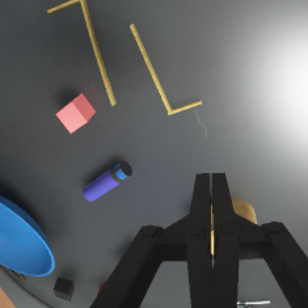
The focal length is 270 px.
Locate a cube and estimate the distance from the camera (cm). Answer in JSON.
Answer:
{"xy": [76, 113], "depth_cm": 18.5}

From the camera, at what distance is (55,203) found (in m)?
0.265

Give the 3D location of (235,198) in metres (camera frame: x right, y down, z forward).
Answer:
(0.070, 0.039, 0.226)

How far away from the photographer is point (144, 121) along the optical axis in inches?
7.86

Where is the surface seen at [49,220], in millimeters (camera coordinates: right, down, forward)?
(-118, 74, 283)

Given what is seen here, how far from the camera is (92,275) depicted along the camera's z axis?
1.092ft

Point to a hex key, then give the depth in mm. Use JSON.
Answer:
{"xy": [155, 77], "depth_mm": 178}

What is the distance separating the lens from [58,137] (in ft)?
0.723

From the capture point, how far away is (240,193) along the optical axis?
222 mm

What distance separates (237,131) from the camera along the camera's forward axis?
0.192 meters

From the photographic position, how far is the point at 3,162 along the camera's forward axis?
249 millimetres

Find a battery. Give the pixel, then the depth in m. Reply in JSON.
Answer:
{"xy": [108, 181], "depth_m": 0.218}

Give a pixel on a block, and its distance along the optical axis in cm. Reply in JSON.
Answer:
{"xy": [63, 289], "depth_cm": 33.9}

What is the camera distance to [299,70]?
6.26 inches

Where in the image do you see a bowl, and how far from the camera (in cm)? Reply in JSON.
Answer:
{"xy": [5, 232], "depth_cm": 31.1}
